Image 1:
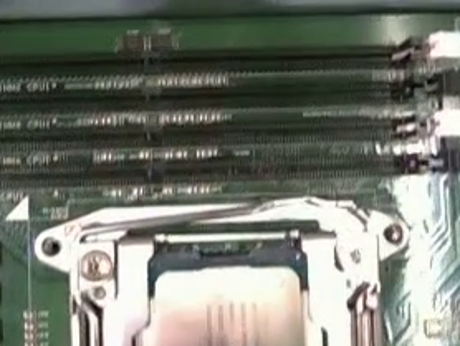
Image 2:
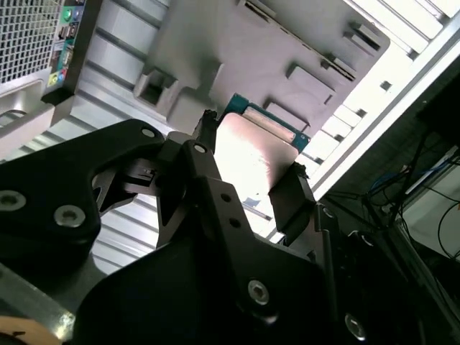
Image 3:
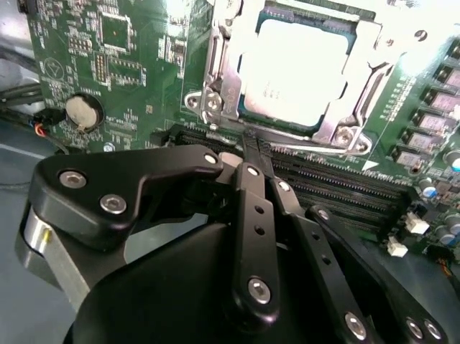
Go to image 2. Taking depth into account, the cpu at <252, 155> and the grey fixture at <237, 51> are 0.208 m apart.
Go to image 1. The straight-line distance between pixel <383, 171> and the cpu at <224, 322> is 0.060 m.
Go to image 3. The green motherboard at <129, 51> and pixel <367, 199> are 0.156 m apart.
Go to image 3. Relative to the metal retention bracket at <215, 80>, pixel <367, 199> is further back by 0.023 m.
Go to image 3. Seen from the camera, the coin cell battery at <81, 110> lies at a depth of 0.169 m.
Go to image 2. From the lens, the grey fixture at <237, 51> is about 0.312 m away.
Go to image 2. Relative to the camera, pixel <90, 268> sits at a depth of 0.064 m.
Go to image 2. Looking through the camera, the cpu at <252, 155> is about 0.144 m away.
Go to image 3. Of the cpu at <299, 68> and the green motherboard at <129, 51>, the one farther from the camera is the green motherboard.
